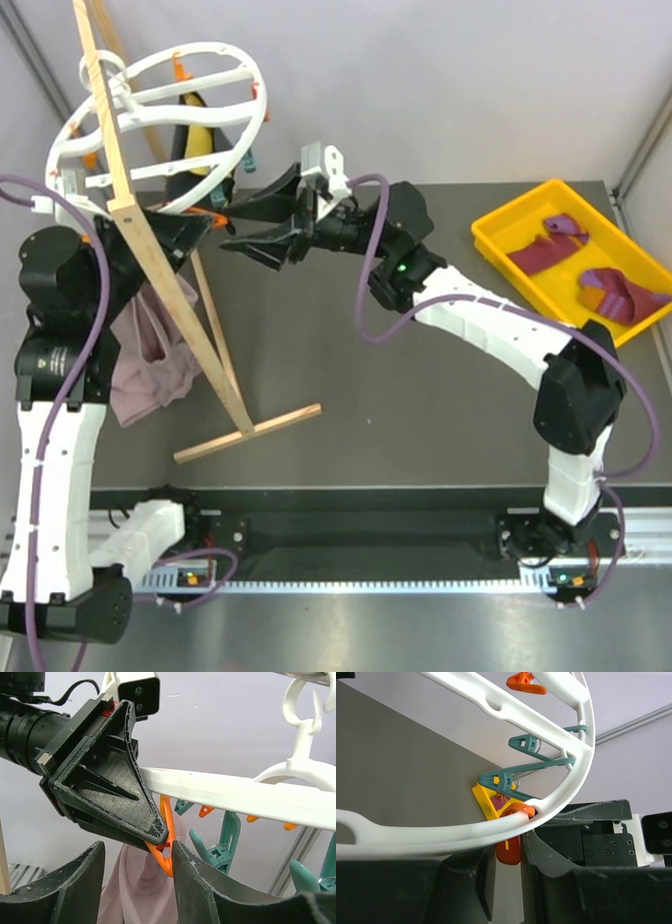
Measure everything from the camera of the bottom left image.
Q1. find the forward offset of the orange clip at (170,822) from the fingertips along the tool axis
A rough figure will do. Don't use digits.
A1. Two centimetres.

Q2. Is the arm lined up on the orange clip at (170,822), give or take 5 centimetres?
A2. Yep.

